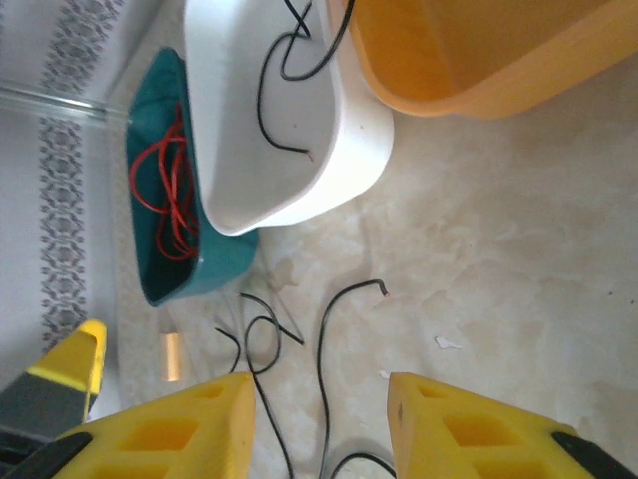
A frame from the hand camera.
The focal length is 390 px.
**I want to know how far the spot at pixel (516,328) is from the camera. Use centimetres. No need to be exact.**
Around 20 cm.

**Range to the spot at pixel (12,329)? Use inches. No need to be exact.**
Looks like 26 in.

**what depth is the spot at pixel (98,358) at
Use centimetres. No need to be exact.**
That's 27 cm.

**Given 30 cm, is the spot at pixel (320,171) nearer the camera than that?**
yes

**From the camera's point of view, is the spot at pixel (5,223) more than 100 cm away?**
no

